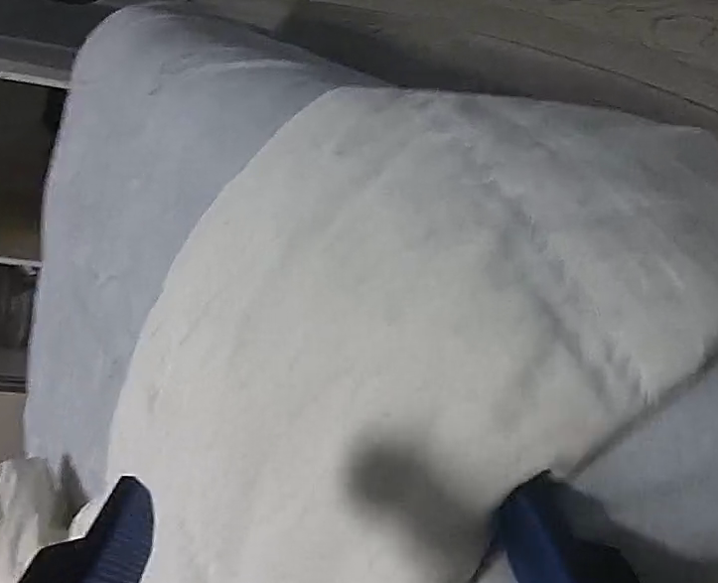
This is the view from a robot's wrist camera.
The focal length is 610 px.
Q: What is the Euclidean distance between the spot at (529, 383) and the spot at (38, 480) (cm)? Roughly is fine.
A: Just about 60cm.
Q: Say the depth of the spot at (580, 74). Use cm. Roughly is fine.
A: Approximately 58cm.
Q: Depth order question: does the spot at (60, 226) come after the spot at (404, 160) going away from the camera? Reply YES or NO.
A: YES
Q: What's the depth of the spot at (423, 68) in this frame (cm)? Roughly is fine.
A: It's 80cm away.
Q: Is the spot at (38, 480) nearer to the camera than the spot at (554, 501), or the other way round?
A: The spot at (554, 501), it seems.
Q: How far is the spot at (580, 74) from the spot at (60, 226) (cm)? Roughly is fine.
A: Around 66cm, point to point.
